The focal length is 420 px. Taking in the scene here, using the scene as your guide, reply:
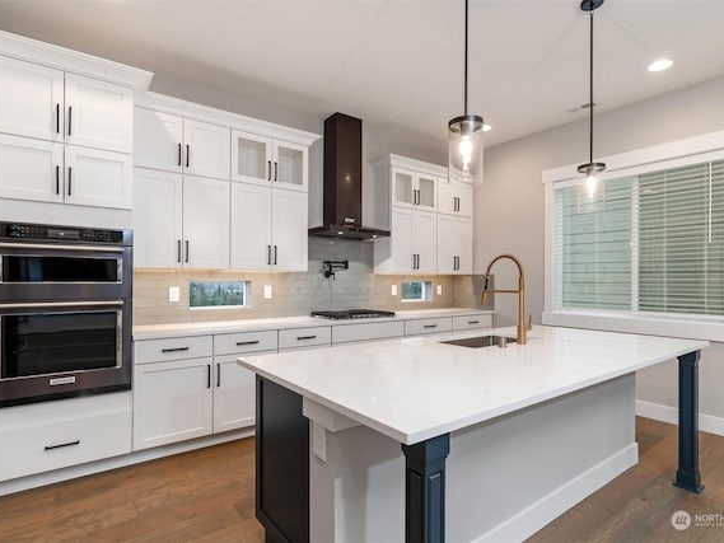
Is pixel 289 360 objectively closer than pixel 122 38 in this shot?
Yes

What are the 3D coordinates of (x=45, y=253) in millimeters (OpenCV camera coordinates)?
(-1815, -102, 2388)

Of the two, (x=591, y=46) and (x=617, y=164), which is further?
(x=617, y=164)

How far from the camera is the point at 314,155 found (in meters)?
4.18

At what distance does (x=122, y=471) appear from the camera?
8.82 feet

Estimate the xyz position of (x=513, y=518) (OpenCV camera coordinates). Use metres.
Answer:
(0.70, 1.14, 1.94)

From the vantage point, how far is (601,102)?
12.4ft

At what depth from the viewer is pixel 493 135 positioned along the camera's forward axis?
4.65 meters

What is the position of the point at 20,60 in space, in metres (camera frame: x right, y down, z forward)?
(-1.92, -1.19, 2.35)

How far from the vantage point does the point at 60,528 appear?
208 centimetres

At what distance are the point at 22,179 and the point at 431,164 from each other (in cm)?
368

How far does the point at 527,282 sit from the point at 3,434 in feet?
15.0

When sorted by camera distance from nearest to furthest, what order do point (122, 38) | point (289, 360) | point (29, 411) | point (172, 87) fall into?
point (289, 360), point (29, 411), point (122, 38), point (172, 87)

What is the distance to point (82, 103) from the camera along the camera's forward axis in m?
2.54

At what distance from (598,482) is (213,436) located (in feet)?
8.46

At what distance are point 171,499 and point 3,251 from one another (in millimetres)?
1649

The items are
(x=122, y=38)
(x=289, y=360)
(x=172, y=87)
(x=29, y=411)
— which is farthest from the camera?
(x=172, y=87)

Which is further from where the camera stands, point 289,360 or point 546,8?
point 546,8

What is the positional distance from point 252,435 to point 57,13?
3138 millimetres

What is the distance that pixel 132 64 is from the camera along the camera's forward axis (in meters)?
3.16

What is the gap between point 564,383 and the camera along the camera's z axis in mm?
1517

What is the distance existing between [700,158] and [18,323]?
196 inches

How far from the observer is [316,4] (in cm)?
247
